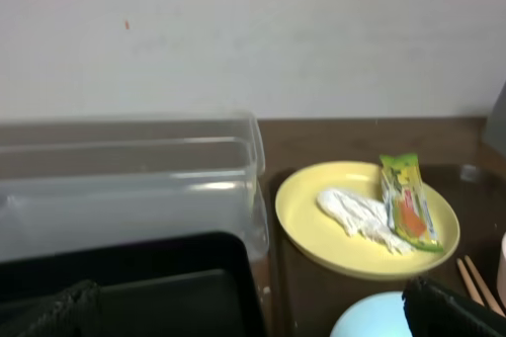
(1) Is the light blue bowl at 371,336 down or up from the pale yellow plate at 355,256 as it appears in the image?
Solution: down
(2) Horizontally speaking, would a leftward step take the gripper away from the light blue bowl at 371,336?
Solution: yes
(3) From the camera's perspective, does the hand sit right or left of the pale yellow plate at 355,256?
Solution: left
